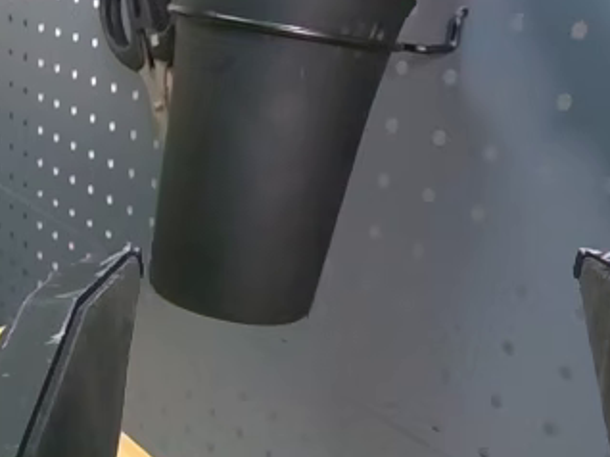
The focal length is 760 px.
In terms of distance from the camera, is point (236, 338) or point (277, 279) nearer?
point (277, 279)

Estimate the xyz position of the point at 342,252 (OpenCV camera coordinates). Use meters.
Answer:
(0.018, 0.011, 0.358)

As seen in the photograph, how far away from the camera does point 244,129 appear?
242 millimetres

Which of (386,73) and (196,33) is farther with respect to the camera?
(386,73)

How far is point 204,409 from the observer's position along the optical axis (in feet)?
1.487

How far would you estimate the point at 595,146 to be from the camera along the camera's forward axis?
0.265 metres

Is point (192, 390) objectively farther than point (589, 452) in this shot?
Yes

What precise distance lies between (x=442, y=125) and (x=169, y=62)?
151 millimetres

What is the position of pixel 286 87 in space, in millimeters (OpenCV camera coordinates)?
(-6, -44, 238)

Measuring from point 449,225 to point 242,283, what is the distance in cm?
10.1

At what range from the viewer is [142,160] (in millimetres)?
462

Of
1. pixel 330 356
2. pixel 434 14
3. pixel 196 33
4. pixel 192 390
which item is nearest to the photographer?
pixel 196 33

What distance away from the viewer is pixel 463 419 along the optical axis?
0.321 m

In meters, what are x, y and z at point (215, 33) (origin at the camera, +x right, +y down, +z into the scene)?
(-0.028, -0.061, 0.238)

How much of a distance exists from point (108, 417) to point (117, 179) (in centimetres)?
39.4

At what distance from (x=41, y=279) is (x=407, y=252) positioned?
358mm

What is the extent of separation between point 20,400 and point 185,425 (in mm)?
402

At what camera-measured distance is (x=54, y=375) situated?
89 mm

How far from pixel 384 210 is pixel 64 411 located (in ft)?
0.846

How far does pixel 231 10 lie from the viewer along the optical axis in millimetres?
233

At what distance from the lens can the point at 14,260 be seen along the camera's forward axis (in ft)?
2.023

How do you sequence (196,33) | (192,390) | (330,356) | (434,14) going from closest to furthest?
(196,33) → (434,14) → (330,356) → (192,390)

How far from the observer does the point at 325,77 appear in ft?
0.787
